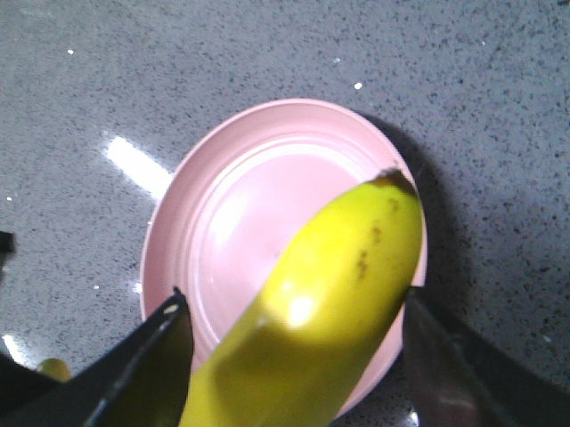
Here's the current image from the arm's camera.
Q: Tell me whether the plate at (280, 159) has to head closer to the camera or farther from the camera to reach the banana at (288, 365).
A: closer
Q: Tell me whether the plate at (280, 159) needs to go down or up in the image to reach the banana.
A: down
